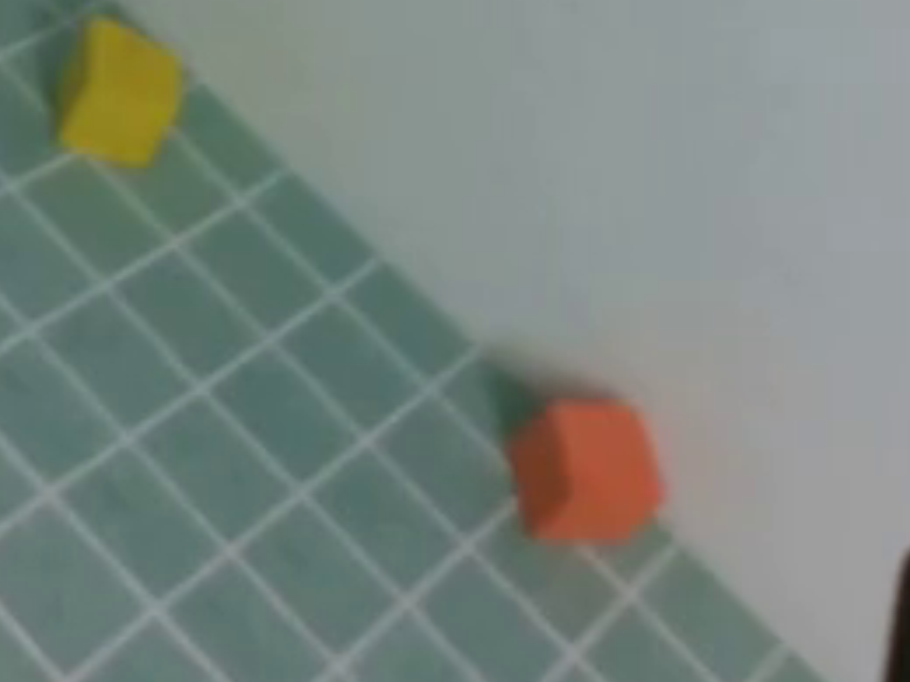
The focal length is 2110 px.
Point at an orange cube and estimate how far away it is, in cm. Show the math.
Pixel: (586, 470)
Edge pixels: (572, 400), (600, 541)
Span in pixels = √((600 - 572)² + (541 - 400)²) = 144 px
Physical span ≈ 4.9 cm
Depth = focal length · physical span / span in pixels = 2110 · 4.9 / 144 = 71.8 cm
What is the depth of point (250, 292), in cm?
74.6
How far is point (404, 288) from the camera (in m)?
0.780
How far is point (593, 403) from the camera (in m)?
0.738
